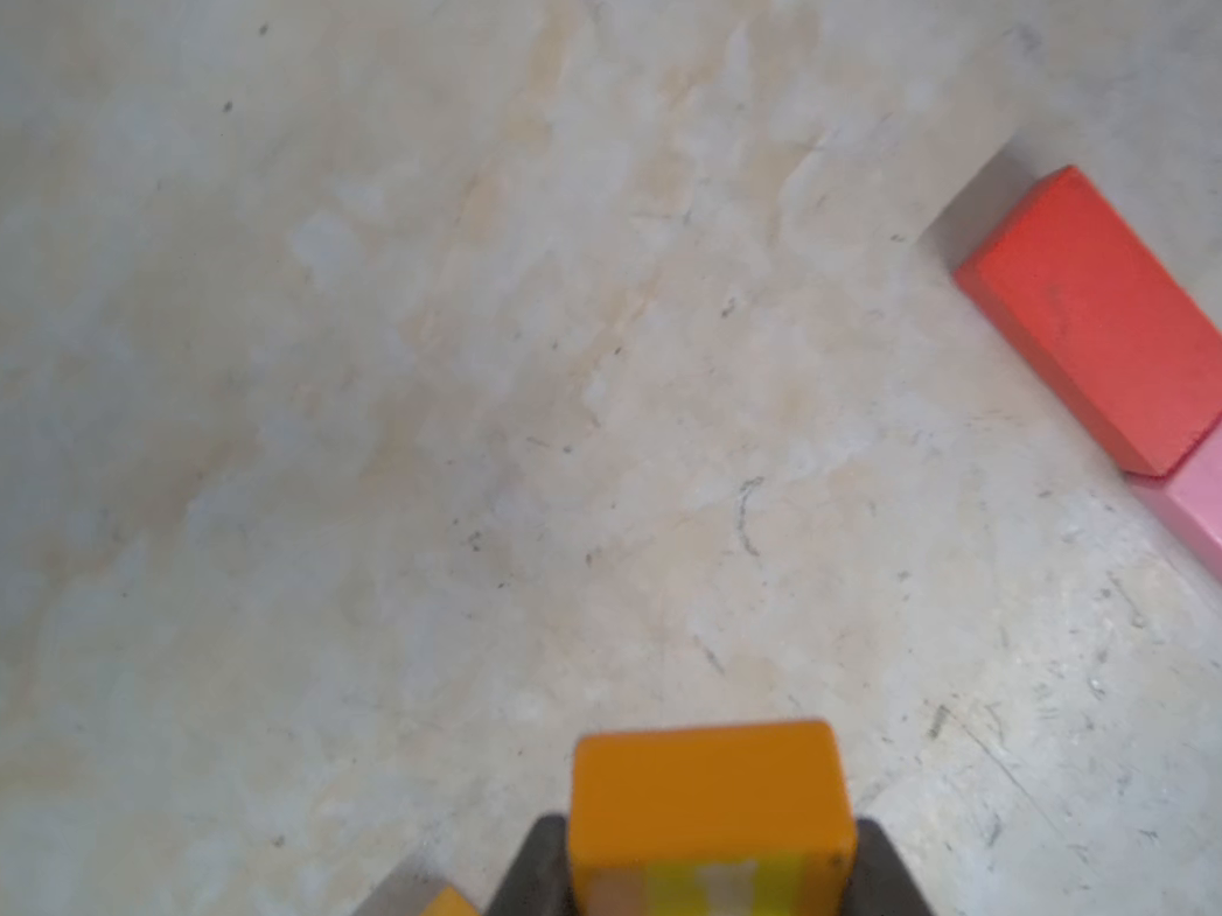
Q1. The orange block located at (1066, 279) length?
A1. 5.9 centimetres

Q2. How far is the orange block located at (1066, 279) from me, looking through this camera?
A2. 15.9 centimetres

